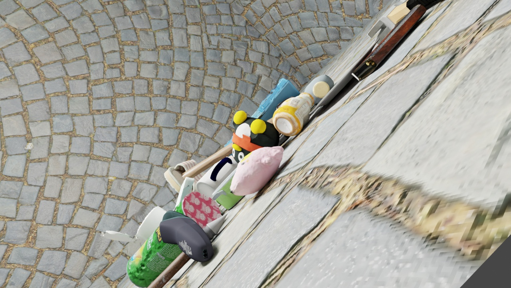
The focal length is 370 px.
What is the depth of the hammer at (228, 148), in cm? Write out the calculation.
Opposite edges: (182, 174), (310, 110)
Actual size across the line of sight ~ 32.6 cm
Size in pixels = sqrt((310 - 182)**2 + (174 - 110)**2) = 143 px
Depth = focal length * actual size / size in pixels = 370 * 32.6 / 143 = 84.3 cm
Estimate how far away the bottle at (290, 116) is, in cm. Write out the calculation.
Opposite edges: (308, 93), (280, 133)
Actual size across the line of sight ~ 9.8 cm
Size in pixels = sqrt((308 - 280)**2 + (133 - 93)**2) = 49 px
Depth = focal length * actual size / size in pixels = 370 * 9.8 / 49 = 74.0 cm
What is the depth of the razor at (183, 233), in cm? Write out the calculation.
Opposite edges: (160, 222), (213, 254)
Actual size across the line of sight ~ 8.3 cm
Size in pixels = sqrt((213 - 160)**2 + (254 - 222)**2) = 62 px
Depth = focal length * actual size / size in pixels = 370 * 8.3 / 62 = 49.5 cm
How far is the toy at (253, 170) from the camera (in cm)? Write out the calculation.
Opposite edges: (280, 145), (234, 194)
Actual size across the line of sight ~ 9.9 cm
Size in pixels = sqrt((280 - 234)**2 + (194 - 145)**2) = 67 px
Depth = focal length * actual size / size in pixels = 370 * 9.9 / 67 = 54.7 cm
